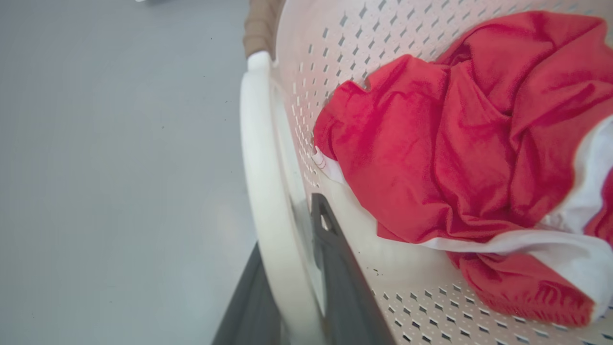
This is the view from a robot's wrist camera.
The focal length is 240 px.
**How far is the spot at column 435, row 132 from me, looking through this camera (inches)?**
6.9 inches.

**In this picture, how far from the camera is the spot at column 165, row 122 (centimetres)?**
37.9 centimetres.

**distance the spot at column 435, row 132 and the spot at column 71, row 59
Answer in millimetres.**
565 millimetres.

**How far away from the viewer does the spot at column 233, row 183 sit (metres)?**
0.373 metres.

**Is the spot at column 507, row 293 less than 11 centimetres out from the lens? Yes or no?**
No.

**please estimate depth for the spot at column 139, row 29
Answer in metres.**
0.386 metres.

